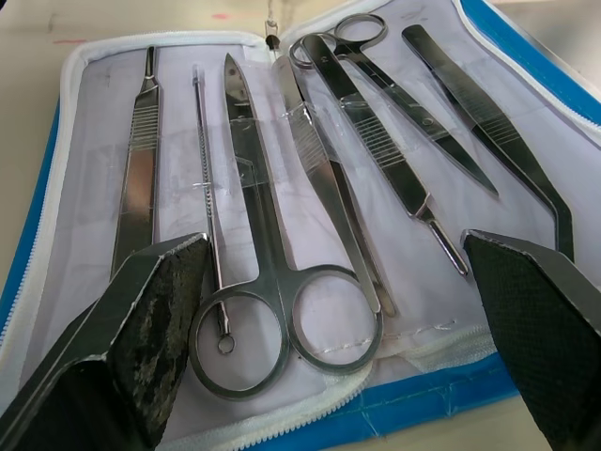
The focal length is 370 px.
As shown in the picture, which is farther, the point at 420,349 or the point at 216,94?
the point at 216,94

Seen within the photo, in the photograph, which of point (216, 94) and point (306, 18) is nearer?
point (216, 94)

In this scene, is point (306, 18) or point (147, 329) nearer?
point (147, 329)

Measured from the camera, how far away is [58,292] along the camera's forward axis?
9.1cm

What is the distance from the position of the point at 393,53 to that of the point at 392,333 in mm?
114

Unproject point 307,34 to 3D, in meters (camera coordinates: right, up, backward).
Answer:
(0.002, 0.081, -0.160)

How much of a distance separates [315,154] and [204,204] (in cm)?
3.8

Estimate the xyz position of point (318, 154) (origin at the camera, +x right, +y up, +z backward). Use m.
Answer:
(0.005, 0.021, -0.119)

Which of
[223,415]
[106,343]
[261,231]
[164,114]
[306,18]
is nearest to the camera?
[106,343]

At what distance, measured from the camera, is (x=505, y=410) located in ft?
0.25

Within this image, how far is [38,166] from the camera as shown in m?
0.12

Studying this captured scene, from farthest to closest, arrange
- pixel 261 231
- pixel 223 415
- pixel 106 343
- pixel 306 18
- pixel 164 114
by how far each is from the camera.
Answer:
1. pixel 306 18
2. pixel 164 114
3. pixel 261 231
4. pixel 223 415
5. pixel 106 343

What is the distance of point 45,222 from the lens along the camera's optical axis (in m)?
0.10

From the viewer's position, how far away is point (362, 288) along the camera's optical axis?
9.4 centimetres

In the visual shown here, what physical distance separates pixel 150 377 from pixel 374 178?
0.260ft

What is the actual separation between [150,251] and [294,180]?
1.98 inches

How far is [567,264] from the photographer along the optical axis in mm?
70

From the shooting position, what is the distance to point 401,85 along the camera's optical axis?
136mm

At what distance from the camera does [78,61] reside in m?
0.15

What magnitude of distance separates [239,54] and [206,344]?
12.2cm

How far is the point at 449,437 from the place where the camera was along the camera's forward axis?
75mm

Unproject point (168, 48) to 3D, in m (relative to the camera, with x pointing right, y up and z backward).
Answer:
(-0.058, 0.075, -0.159)

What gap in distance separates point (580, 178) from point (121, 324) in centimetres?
12.1
